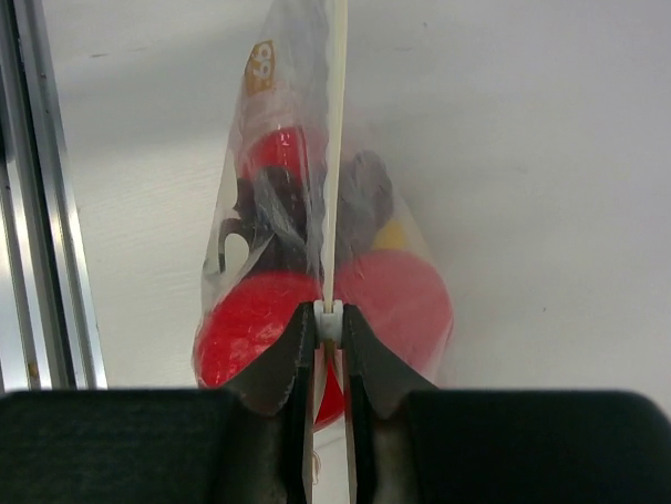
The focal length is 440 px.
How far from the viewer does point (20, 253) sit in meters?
0.37

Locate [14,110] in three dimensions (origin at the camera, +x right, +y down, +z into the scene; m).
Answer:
(-0.285, -0.126, 0.381)

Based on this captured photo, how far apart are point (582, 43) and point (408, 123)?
0.606ft

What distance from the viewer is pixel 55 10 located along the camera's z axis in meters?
0.39

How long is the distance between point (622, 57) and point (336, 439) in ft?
1.42

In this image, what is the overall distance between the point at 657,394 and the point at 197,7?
0.54m

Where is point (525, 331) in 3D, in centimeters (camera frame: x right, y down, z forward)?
(16.4, 6.9, 37.3)

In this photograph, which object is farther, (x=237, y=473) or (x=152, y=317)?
(x=152, y=317)

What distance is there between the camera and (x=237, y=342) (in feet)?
0.59

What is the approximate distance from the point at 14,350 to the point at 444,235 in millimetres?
379

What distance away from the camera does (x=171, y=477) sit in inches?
1.19

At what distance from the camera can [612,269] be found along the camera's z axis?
0.38 m

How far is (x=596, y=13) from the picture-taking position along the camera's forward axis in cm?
40.7

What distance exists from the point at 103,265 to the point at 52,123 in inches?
5.40

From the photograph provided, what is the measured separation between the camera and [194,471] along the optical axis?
1.23 inches

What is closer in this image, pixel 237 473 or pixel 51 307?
pixel 237 473

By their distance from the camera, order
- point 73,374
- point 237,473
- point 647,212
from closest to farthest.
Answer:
point 237,473, point 73,374, point 647,212

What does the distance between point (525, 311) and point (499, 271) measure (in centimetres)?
4.1

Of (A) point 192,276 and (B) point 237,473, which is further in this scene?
(A) point 192,276

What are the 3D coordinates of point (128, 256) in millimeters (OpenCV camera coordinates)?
(-178, 4, 371)

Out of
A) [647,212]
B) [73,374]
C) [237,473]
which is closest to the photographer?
[237,473]

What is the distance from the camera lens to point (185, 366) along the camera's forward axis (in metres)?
0.36

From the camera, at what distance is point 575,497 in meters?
0.03
